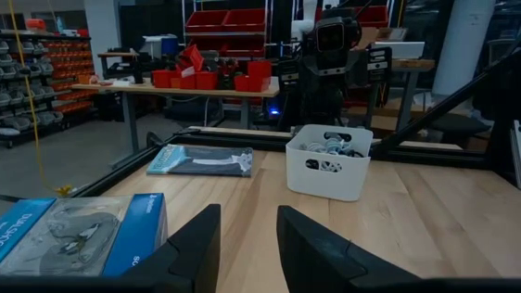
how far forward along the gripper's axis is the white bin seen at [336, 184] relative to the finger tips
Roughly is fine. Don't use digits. Fourteen inches.
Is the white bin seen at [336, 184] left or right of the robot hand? Right.
